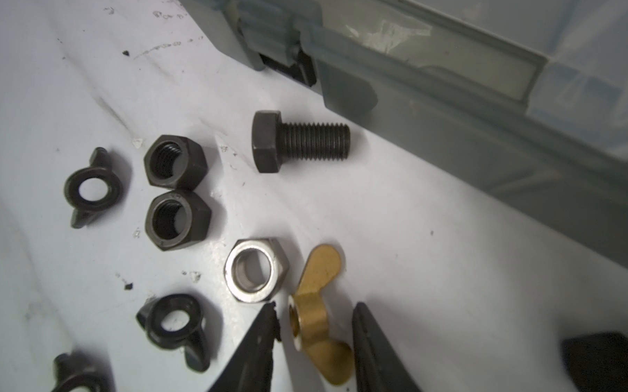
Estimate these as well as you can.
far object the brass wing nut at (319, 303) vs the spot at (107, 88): spot at (107, 88)
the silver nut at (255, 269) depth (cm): 10.9
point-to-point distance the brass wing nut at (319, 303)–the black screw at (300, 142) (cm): 6.0
